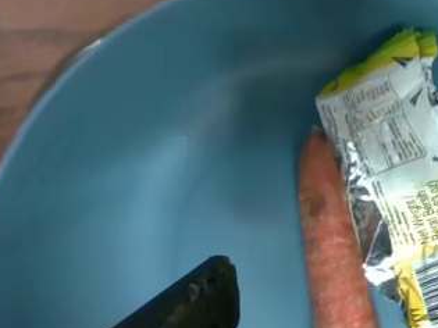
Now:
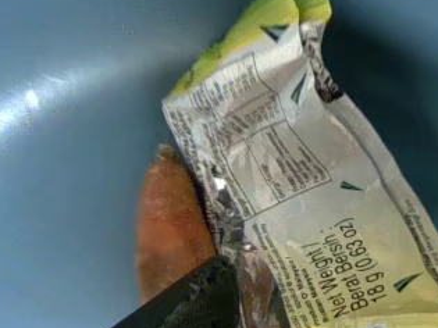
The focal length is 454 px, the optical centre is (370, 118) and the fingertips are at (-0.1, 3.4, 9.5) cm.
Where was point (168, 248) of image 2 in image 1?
[319, 190]
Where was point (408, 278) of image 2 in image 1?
out of view
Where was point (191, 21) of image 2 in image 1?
[338, 48]
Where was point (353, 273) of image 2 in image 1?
[434, 216]
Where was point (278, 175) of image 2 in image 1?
[391, 150]
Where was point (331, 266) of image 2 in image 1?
[420, 211]
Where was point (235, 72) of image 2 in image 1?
[376, 84]
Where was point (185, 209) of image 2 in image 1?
[329, 167]
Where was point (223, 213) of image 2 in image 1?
[352, 172]
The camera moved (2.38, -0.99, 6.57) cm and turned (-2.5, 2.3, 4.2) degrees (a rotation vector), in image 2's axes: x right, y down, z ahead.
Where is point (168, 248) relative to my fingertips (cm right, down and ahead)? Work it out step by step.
Match in image 1: (319, 190)
Lens distortion: small
With the camera's turn undone = (319, 190) rotated by (2.5, -2.3, -4.2) degrees = (306, 174)
Parallax in x = 306 - 168 = 138 px
Pixels from centre = 306 - 370 = -64 px
Depth = (focal length * move right - pixels from centre * move ahead) / parallax = (454 * 2.38 - (-64) * 6.57) / 138 = (1080.52 - (-420.48)) / 138 = 1501 / 138 = 10.9 cm
Right of the camera = (x - centre x) * depth / focal length = (168 - 370) * 10.9 / 454 = -4.8 cm
Down from the camera = (y - centre y) * depth / focal length = (248 - 118) * 10.9 / 454 = 3.1 cm
From the fingertips = (right, down, depth) - fingertips = (-4.8, 3.1, 10.9) - (-0.1, 3.4, 9.5) = (-4.7, -0.3, 1.4) cm
Between the fingers? maybe
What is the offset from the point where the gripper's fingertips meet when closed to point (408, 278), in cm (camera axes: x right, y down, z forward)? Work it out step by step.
Match in image 1: out of view, so can't triangulate
Depth by eye ≈ 9.8 cm
Right of the camera = (x - centre x) * depth / focal length = (408 - 370) * 9.8 / 454 = 0.8 cm
Down from the camera = (y - centre y) * depth / focal length = (278 - 118) * 9.8 / 454 = 3.5 cm
From the fingertips = (right, down, depth) - fingertips = (0.8, 3.5, 9.8) - (-0.1, 3.4, 9.5) = (0.9, 0.1, 0.3) cm
Between the fingers? yes
